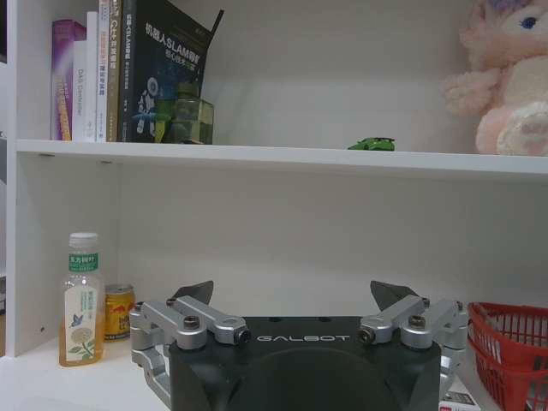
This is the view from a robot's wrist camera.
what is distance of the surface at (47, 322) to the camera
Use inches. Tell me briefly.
It's roughly 23.0in from the lens.
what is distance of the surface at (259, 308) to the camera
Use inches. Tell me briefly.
It's roughly 27.0in from the lens.
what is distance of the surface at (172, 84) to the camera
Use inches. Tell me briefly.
It's roughly 23.9in from the lens.
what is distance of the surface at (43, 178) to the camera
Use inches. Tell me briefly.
It's roughly 21.9in from the lens.
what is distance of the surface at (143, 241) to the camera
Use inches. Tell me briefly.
It's roughly 29.0in from the lens.
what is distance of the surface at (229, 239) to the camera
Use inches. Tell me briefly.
It's roughly 27.2in from the lens.
